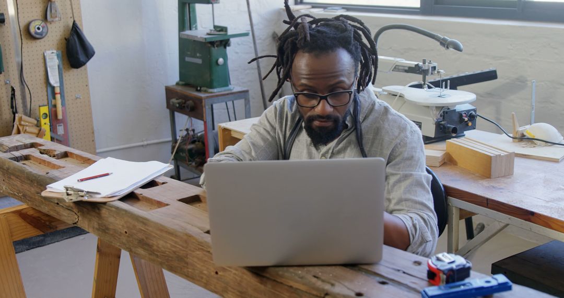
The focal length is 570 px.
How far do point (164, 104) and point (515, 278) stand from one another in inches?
112

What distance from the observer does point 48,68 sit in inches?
129

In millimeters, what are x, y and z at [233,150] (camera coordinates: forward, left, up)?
(1725, 146, -4)

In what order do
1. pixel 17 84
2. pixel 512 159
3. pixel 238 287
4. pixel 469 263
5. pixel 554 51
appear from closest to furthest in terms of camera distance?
pixel 469 263 → pixel 238 287 → pixel 512 159 → pixel 554 51 → pixel 17 84

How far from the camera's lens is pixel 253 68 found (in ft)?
14.3

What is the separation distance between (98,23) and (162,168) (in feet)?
7.25

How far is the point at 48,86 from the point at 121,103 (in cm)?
62

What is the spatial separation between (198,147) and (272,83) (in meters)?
1.11

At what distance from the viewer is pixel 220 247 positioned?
108 cm

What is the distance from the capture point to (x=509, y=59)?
114 inches

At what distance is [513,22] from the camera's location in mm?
2941

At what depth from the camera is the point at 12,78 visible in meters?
3.19

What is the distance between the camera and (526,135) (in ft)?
7.48

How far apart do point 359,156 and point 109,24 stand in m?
2.65

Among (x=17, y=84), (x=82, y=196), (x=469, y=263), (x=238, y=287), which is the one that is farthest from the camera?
(x=17, y=84)

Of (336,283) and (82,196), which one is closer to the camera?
(336,283)

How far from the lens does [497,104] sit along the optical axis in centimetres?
298

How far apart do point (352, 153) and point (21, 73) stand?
7.79ft

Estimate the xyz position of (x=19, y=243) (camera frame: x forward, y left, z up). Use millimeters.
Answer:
(3107, 1431, -517)

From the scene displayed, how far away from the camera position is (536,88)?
2797 mm

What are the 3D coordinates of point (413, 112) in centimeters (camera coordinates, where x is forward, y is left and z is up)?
(231, -54, 15)

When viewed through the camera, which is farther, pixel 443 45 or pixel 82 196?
pixel 443 45
